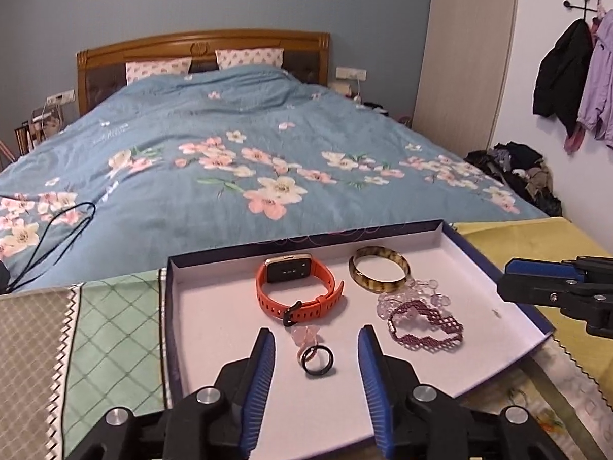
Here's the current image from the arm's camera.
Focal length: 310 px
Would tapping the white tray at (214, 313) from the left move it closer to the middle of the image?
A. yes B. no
A
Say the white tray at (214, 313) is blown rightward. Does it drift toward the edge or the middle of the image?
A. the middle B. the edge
A
